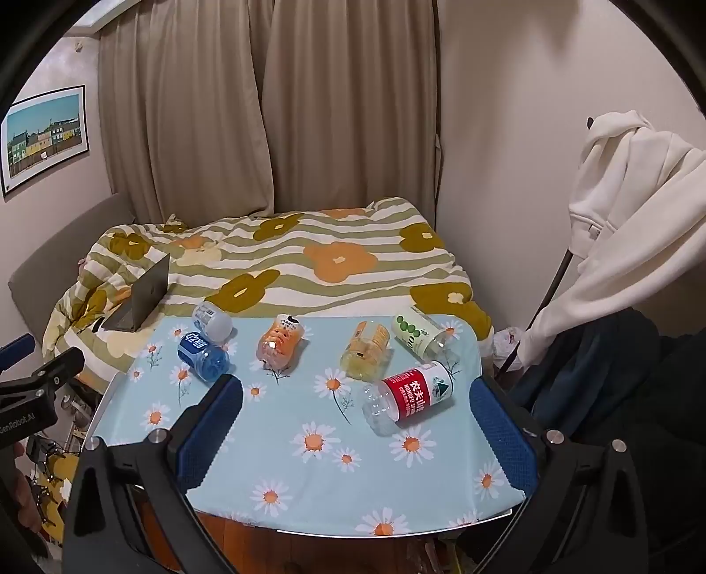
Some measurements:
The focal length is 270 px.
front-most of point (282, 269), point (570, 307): point (570, 307)
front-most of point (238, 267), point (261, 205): point (238, 267)
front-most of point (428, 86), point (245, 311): point (245, 311)
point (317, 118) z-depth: 1270mm
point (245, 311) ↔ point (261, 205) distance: 925mm
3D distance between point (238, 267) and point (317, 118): 950mm
